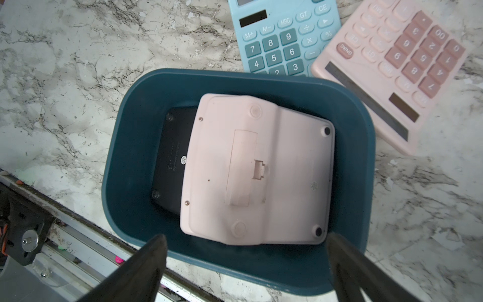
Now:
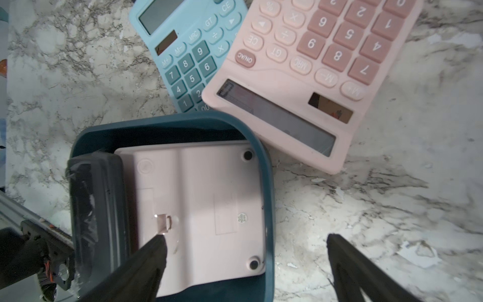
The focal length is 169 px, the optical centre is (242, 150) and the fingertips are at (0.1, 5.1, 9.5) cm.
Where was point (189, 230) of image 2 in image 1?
[273, 184]
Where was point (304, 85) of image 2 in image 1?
[387, 85]
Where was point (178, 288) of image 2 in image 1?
[258, 239]
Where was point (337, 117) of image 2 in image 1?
[408, 116]
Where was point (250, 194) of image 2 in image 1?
[323, 166]
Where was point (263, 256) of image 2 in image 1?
[325, 226]
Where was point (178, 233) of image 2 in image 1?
[267, 183]
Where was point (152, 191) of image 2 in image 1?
[256, 135]
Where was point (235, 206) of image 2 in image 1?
[310, 173]
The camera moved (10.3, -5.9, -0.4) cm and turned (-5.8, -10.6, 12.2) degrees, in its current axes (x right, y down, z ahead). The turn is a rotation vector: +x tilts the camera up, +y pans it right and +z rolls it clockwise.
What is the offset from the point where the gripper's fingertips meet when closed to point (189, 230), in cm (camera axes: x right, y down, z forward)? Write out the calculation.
In image 1: (273, 184)
Lens distortion: small
With the camera's turn undone = (273, 184) rotated by (5.8, 10.6, -12.2) degrees = (311, 157)
Disparity in x = 311 − 189 = 122 px
Pixels from centre = 311 − 242 = 69 px
Depth = (focal length × move right − pixels from centre × move ahead) / disparity = (169 × 10.3 − 69 × (-0.4)) / 122 = (1740.7 − (-27.6)) / 122 = 1768.3 / 122 = 14.5 cm
Right of the camera ≈ -4.6 cm
Down from the camera ≈ 6.5 cm
From the fingertips = (right, down, depth) − fingertips = (-4.6, 6.5, 14.5) − (0.1, 5.1, 9.5) = (-4.7, 1.4, 5.0) cm
Would the fingertips close on that exact spot? no
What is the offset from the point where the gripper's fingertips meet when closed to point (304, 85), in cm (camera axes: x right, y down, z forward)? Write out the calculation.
In image 1: (387, 85)
Lens distortion: small
With the camera's turn undone = (387, 85) rotated by (5.8, 10.6, -12.2) degrees = (439, 6)
Disparity in x = 439 − 304 = 135 px
Pixels from centre = 439 − 242 = 197 px
Depth = (focal length × move right − pixels from centre × move ahead) / disparity = (169 × 10.3 − 197 × (-0.4)) / 135 = (1740.7 − (-78.8)) / 135 = 1819.5 / 135 = 13.5 cm
Right of the camera ≈ 5.0 cm
Down from the camera ≈ -4.8 cm
From the fingertips = (right, down, depth) − fingertips = (5.0, -4.8, 13.5) − (0.1, 5.1, 9.5) = (4.9, -9.9, 4.0) cm
Would the fingertips close on that exact spot? no
